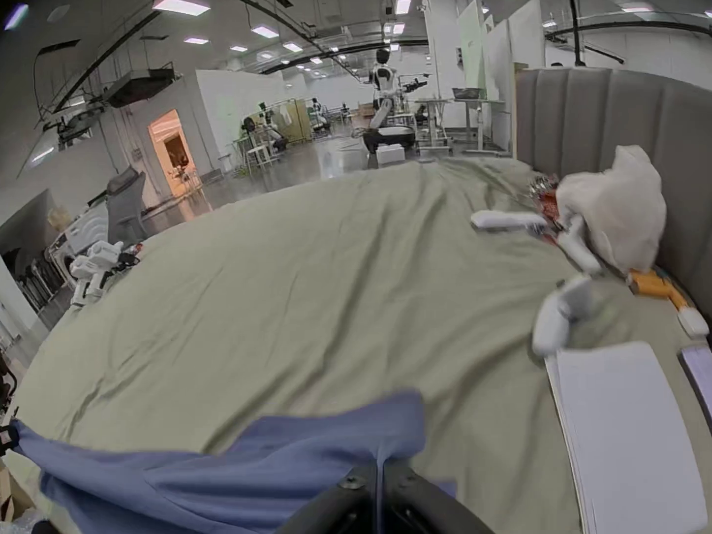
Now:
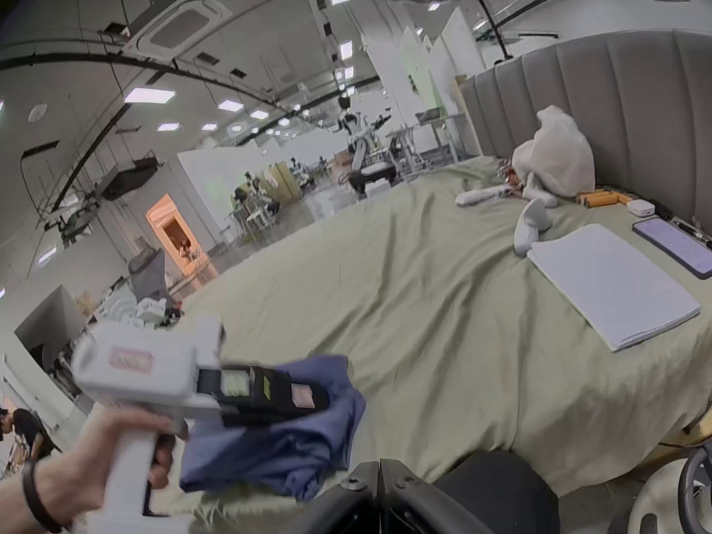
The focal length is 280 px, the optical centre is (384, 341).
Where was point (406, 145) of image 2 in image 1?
[433, 116]
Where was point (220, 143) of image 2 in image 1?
[245, 68]
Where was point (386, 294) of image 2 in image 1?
[335, 360]
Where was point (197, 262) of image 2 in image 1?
[189, 184]
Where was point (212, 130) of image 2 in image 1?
[241, 53]
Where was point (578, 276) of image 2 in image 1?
[599, 439]
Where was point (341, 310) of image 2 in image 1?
[273, 361]
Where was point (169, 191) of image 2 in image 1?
[177, 107]
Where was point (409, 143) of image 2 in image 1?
[437, 115]
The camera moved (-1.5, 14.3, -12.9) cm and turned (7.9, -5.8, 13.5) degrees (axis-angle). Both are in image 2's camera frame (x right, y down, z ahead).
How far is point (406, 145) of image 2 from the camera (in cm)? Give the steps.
Same point in image 1: (433, 116)
Lens distortion: too large to triangulate
Estimated depth ≈ 360.8 cm
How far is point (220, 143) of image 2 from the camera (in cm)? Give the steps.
Same point in image 1: (245, 68)
Lens distortion: too large to triangulate
Estimated depth ≈ 516.9 cm
